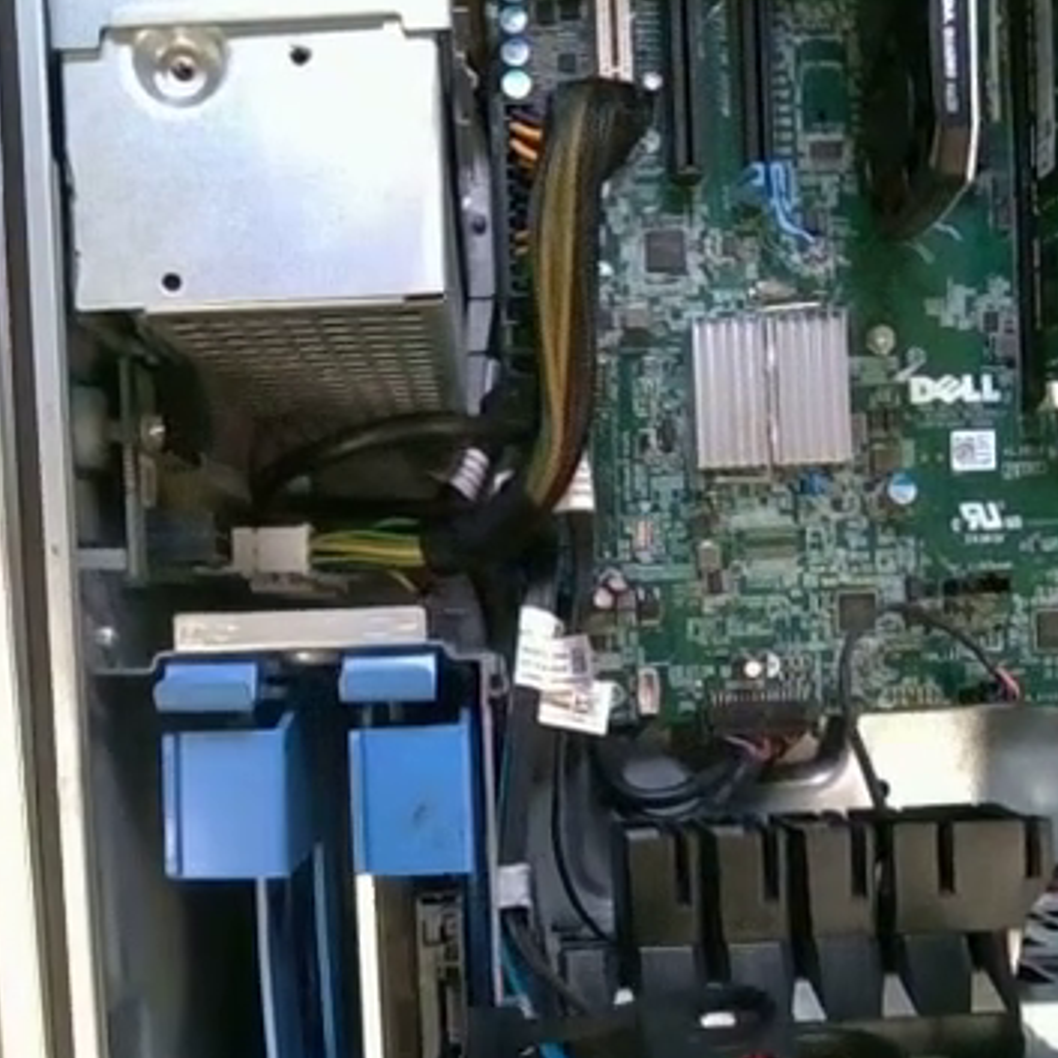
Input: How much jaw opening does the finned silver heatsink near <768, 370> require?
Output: 4.3 centimeters
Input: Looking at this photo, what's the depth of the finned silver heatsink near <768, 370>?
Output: 33.4 centimeters
